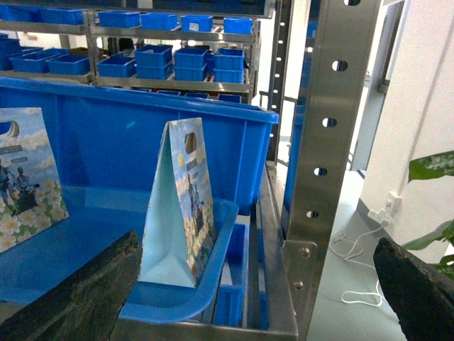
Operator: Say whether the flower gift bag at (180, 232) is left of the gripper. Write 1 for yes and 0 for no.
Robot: 1
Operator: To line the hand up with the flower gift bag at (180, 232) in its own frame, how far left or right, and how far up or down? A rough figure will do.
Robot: It's 6cm left and 11cm down.
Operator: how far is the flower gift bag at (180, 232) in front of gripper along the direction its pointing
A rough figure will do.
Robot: 12cm or so.
